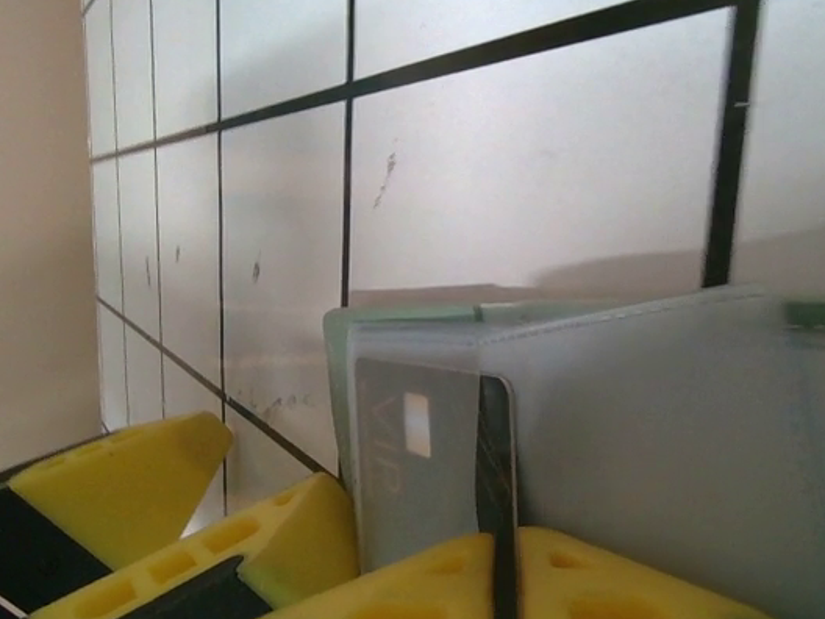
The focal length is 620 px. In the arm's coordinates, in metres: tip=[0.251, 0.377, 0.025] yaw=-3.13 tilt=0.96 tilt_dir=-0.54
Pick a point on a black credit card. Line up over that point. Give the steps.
Black credit card: at (497, 455)
Where the gripper would land: (564, 544)
Error right in the picture ≈ -0.011 m
Error up in the picture ≈ 0.014 m
Picture right, in the arm's axes = (cos(yaw), sin(yaw)) = (cos(-3.13), sin(-3.13)) = (-1.000, -0.012)
Picture up, in the arm's axes = (-sin(yaw), cos(yaw)) = (0.012, -1.000)
Move = error right × picture right + error up × picture up = -0.011 × (-1.000, -0.012) + 0.014 × (0.012, -1.000) = (0.011, -0.014) m
Goal = tip + move = (0.251, 0.377) + (0.011, -0.014) = (0.262, 0.363) m
Distance to move = √(0.011² + (-0.014)²) = 0.018 m
Lined up before the move (within 0.02 m)? 0.018 < 0.02, so yes
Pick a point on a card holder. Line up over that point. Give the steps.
Card holder: at (666, 424)
Where the gripper would land: (564, 544)
Error right in the picture ≈ 0.020 m
Error up in the picture ≈ 0.023 m
Picture right, in the arm's axes = (cos(yaw), sin(yaw)) = (cos(-3.13), sin(-3.13)) = (-1.000, -0.012)
Picture up, in the arm's axes = (-sin(yaw), cos(yaw)) = (0.012, -1.000)
Move = error right × picture right + error up × picture up = 0.020 × (-1.000, -0.012) + 0.023 × (0.012, -1.000) = (-0.020, -0.023) m
Goal = tip + move = (0.251, 0.377) + (-0.020, -0.023) = (0.231, 0.354) m
Distance to move = √((-0.020)² + (-0.023)²) = 0.030 m
Lined up before the move (within 0.02 m)? 0.030 ≥ 0.02, so no
